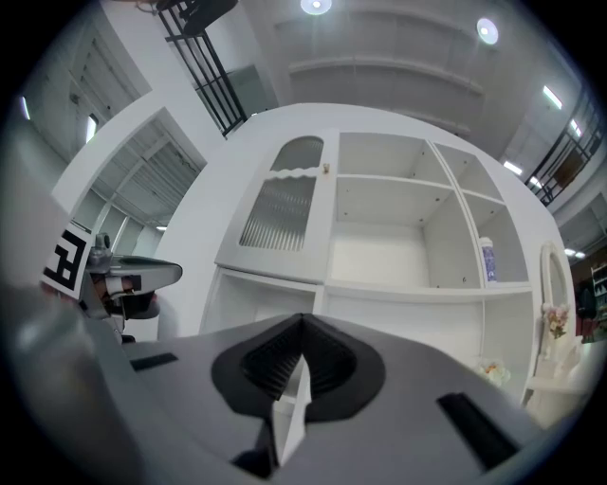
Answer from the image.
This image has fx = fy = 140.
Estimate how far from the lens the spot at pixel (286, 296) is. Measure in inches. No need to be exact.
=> 21 in from the camera.
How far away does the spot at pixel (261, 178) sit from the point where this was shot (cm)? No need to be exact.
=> The spot at pixel (261, 178) sits about 45 cm away.
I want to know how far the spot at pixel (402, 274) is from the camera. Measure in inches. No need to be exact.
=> It's about 19 in away.
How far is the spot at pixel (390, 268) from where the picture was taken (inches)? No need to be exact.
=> Somewhere near 19 in.
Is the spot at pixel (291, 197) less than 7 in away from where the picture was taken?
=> no
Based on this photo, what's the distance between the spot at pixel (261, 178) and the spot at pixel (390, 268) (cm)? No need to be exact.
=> Somewhere around 57 cm.
